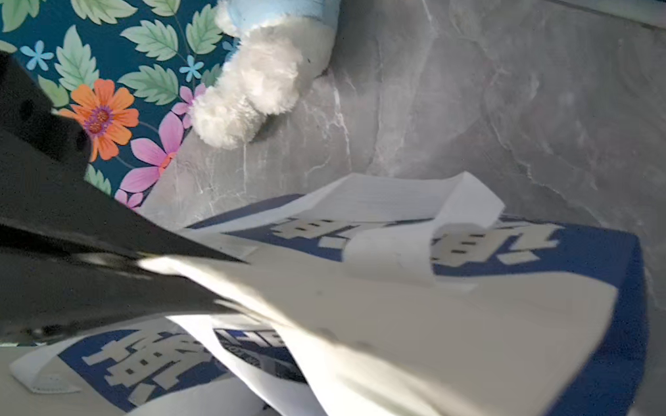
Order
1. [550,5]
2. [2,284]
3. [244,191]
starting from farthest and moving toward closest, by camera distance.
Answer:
[244,191], [550,5], [2,284]

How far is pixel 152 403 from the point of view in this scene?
208mm

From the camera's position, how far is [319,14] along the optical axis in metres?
0.46

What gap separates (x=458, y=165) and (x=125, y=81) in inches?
17.41

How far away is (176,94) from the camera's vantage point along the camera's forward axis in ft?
2.11

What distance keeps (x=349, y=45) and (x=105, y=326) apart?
0.46m

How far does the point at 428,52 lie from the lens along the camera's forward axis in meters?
0.46

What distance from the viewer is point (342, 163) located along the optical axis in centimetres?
46.6

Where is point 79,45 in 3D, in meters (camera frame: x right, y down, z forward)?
(-0.299, -0.178, 0.538)

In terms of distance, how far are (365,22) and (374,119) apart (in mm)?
122

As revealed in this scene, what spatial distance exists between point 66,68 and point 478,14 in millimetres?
469

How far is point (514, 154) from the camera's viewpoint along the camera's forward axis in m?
0.38

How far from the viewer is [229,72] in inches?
19.01

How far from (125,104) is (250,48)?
29.7 cm

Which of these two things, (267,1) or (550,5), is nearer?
(550,5)

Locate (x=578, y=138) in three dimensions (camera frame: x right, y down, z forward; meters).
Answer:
(0.200, -0.051, 0.364)

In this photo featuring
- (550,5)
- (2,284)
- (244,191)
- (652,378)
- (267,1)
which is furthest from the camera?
(244,191)

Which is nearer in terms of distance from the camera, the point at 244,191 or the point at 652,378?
the point at 652,378

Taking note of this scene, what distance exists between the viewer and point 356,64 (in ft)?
1.65

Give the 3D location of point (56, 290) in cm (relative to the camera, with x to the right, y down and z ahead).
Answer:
(-6.7, 1.9, 10.7)

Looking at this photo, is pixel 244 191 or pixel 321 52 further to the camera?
pixel 244 191

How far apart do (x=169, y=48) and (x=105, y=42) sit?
3.20 inches

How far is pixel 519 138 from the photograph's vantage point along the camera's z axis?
387 millimetres
